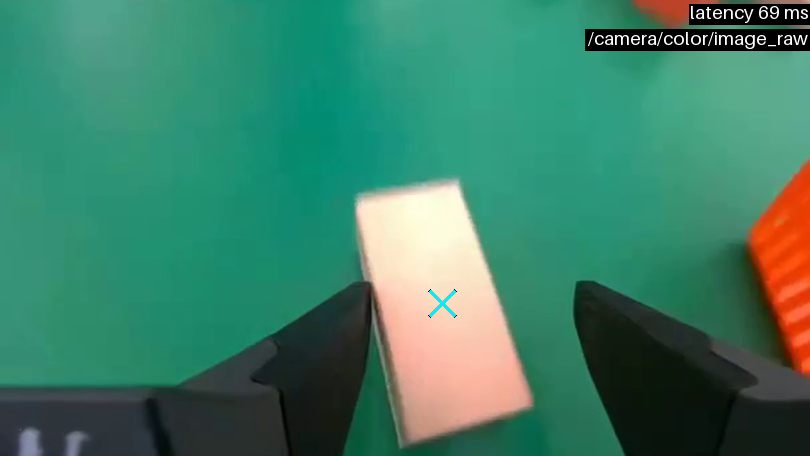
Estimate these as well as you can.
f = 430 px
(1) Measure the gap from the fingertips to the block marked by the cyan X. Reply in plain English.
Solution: Distance from the fingertips to the block marked by the cyan X: 1.4 cm.
